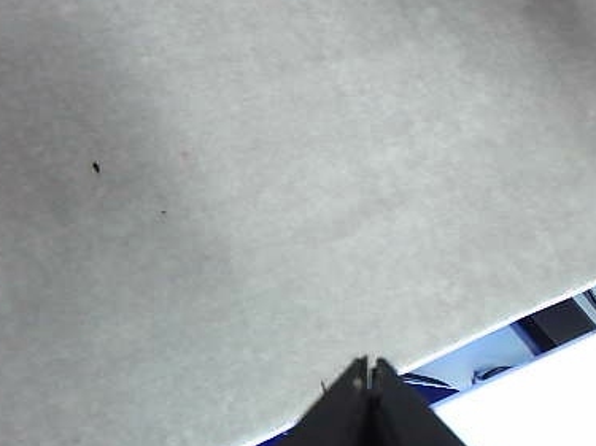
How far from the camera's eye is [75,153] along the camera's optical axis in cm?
36.4

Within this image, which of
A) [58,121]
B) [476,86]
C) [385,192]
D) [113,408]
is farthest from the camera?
[476,86]

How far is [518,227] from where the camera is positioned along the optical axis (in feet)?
1.351

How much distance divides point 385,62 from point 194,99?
11.3cm

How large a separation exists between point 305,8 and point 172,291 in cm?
17.9

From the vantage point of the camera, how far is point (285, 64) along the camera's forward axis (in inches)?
15.88

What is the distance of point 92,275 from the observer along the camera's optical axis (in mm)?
350

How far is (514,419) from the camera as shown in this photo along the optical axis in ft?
1.292

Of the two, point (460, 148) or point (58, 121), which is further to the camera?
point (460, 148)

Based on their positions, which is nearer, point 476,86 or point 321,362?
point 321,362

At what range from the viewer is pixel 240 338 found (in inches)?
14.10

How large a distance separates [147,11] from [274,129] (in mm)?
90

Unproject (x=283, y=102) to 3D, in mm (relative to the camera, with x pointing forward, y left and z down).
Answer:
(397, 8, -66)

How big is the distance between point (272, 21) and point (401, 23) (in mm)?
78

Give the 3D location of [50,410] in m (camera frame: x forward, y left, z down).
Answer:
(0.331, 0.109, 0.083)

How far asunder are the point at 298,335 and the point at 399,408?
0.260 metres

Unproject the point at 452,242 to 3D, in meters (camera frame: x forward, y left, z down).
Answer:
(0.399, -0.086, 0.011)

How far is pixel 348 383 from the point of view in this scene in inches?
4.60

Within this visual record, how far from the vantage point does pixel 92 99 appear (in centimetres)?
37.3

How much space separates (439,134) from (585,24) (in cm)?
14.1

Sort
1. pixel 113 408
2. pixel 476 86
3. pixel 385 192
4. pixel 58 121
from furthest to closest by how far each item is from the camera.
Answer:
pixel 476 86 > pixel 385 192 > pixel 58 121 > pixel 113 408

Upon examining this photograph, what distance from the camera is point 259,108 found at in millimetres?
393

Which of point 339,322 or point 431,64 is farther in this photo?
point 431,64
